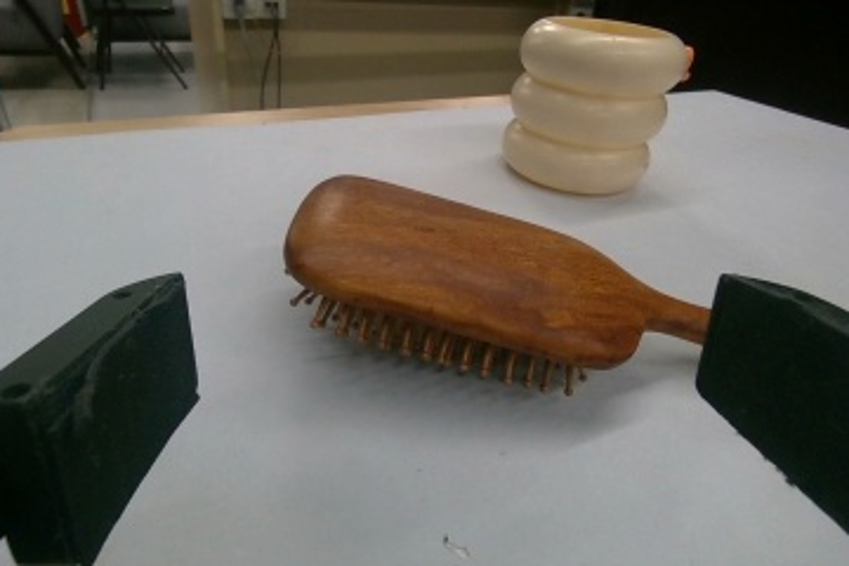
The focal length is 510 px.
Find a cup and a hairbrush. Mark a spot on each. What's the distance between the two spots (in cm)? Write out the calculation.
Cup: pixel (590, 104), depth ≈ 31.6 cm
Hairbrush: pixel (458, 277), depth ≈ 17.3 cm
Gap in the image plane ≈ 14.8 cm
Depth gap = 31.6 - 17.3 = 14.3 cm
Straight-line distance = sqrt(gap in the image plane^2 + depth gap^2) = sqrt(14.8^2 + 14.3^2) = 20.6 cm
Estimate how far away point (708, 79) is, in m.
0.922
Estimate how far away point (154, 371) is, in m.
0.078
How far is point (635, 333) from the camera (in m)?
0.177
